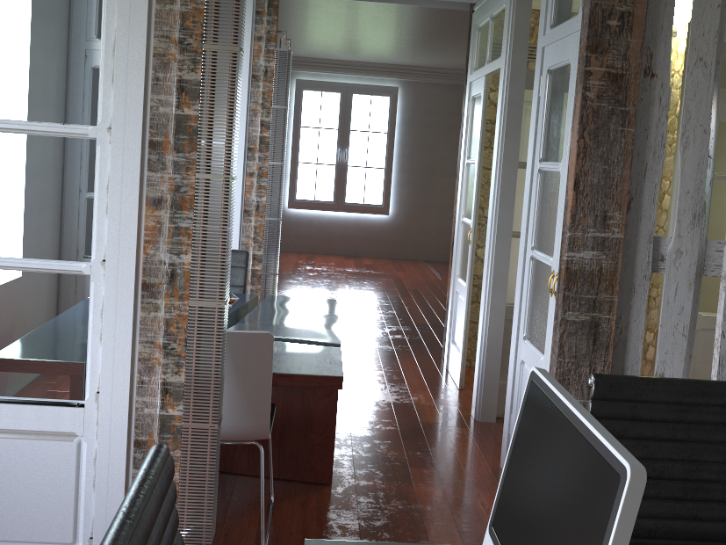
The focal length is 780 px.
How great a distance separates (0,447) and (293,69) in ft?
32.3

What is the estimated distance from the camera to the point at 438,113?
39.3 feet

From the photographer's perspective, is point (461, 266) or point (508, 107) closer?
point (508, 107)

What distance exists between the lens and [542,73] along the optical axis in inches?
149

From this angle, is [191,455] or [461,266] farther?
[461,266]

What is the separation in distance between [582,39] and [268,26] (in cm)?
344

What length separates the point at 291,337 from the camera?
389cm

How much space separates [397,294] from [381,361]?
10.1 feet

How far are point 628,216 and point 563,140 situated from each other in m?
1.08

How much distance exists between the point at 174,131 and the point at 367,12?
5654mm

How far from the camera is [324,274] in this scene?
10.2m

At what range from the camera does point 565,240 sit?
2.43 metres

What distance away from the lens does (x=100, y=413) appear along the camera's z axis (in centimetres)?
253

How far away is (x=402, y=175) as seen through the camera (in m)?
12.1

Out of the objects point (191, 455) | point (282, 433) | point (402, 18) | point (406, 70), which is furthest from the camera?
point (406, 70)

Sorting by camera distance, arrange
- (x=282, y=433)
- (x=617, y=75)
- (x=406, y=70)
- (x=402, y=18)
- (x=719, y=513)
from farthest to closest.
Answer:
(x=406, y=70)
(x=402, y=18)
(x=282, y=433)
(x=617, y=75)
(x=719, y=513)

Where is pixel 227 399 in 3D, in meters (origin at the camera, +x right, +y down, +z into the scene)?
(-0.51, 0.47, 2.95)

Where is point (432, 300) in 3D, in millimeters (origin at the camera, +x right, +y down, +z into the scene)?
(792, 312, 8912)

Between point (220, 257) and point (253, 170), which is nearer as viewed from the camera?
point (220, 257)

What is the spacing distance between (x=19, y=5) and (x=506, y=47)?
9.75ft

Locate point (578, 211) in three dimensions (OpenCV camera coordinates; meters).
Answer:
(0.67, -0.19, 2.40)

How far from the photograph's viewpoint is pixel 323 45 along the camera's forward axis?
10.2 metres

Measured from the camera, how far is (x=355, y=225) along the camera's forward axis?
12196mm
